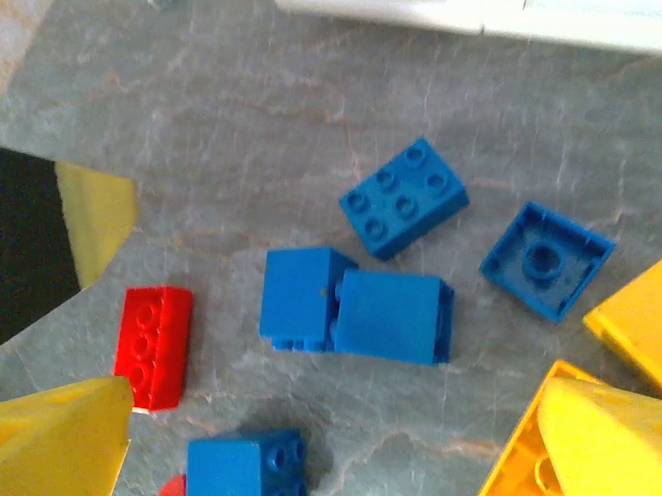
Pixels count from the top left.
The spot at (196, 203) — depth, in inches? 10.0in.
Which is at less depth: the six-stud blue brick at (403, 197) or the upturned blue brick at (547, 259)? the upturned blue brick
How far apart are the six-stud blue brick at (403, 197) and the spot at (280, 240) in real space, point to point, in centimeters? Roughly 7.7cm.
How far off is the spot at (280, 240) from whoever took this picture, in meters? 0.218m.
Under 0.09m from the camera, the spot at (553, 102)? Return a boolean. false
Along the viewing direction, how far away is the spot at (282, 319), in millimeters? 169mm.
